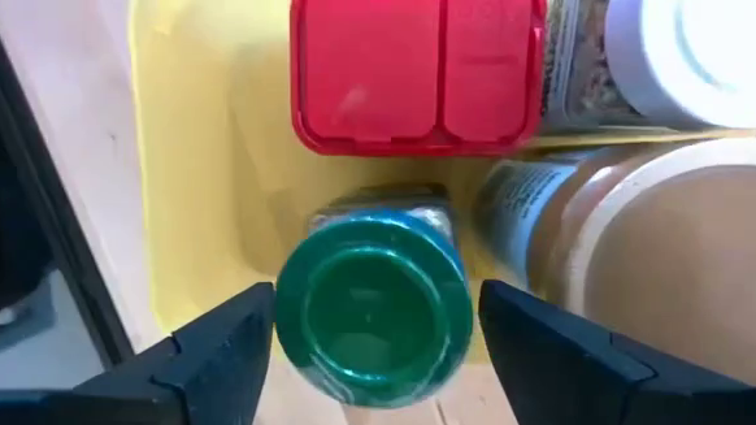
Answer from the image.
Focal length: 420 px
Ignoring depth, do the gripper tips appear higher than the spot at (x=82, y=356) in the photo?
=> Yes.
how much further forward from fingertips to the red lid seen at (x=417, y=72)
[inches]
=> 0.9 inches ahead.
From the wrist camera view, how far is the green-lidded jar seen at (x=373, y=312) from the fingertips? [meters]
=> 0.014 meters.
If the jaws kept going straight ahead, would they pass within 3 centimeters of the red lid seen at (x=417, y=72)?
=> no
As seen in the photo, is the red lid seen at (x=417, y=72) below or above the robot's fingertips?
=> In the photo, the red lid seen at (x=417, y=72) is above the robot's fingertips.
